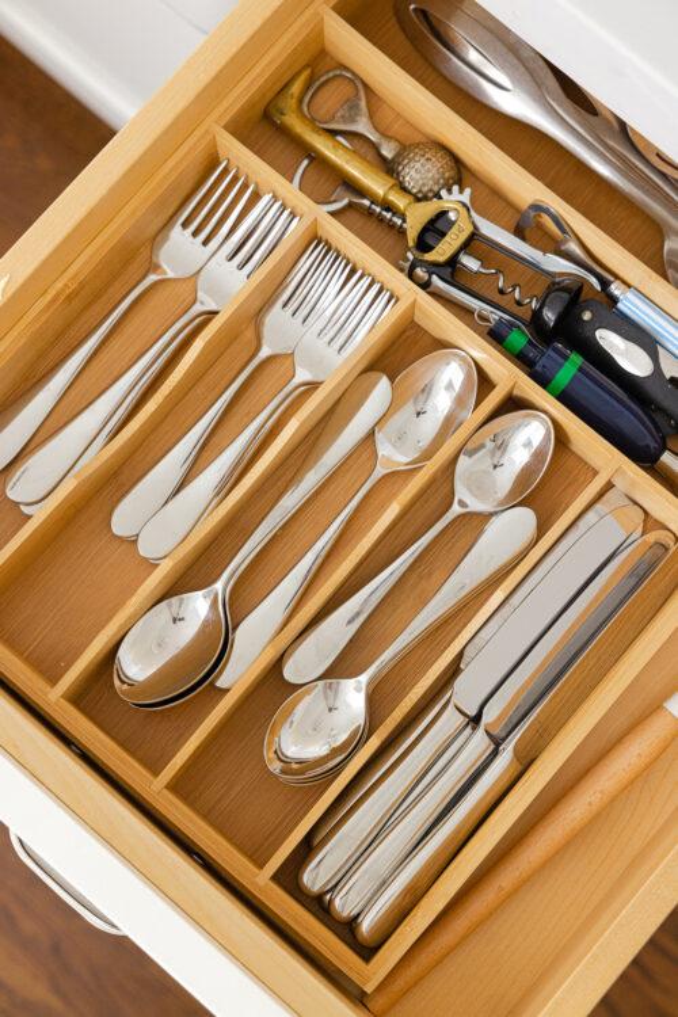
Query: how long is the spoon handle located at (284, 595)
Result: 12.8 cm
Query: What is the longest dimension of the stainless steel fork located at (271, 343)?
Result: 17.1 cm
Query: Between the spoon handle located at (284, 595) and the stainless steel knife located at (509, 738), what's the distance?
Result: 12.5 cm
